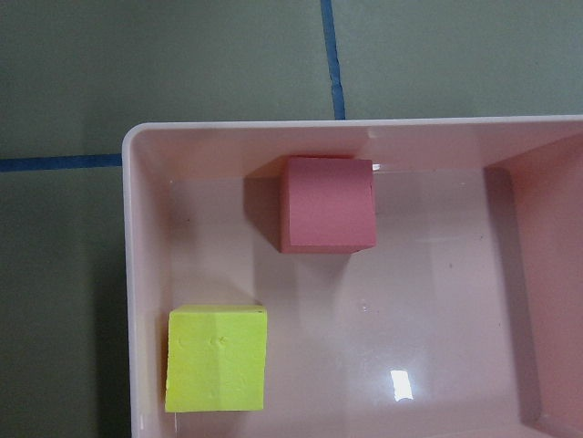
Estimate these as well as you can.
**distance from camera to the point at (222, 43)?
A: 181 mm B: 365 mm C: 89 mm**
B

**I'd like to know how much farther the point at (158, 102) is than the point at (199, 351) from where the camera is.
A: 80 mm B: 119 mm C: 177 mm**
A

**Depth of the point at (64, 369) from the viewer?
A: 189 mm B: 313 mm C: 516 mm**
B

**Estimate the distance from the camera to the point at (522, 17).
A: 824 mm B: 1634 mm C: 415 mm**
C

**dist the point at (64, 369) to the point at (158, 292)?
A: 326 mm B: 106 mm C: 60 mm D: 186 mm**
B

**Give the depth of the point at (406, 324) relative to the camera.
A: 129 mm B: 214 mm C: 354 mm**
C

**What is the distance between the camera and the point at (158, 292)?
A: 131 mm B: 61 mm C: 28 mm D: 281 mm**
D

